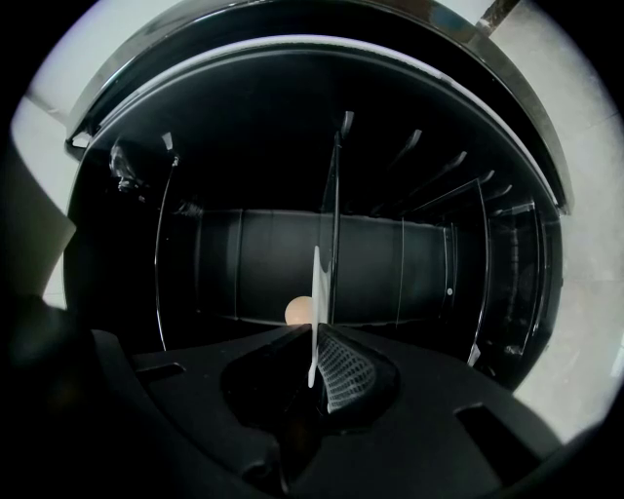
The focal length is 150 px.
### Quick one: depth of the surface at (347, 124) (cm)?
11.3cm

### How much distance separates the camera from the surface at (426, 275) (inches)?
14.4in

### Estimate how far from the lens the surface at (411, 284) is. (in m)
0.362m

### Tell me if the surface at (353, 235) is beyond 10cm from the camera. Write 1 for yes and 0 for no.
1

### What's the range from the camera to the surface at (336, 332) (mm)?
94mm

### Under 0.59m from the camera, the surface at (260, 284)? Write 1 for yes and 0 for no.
1

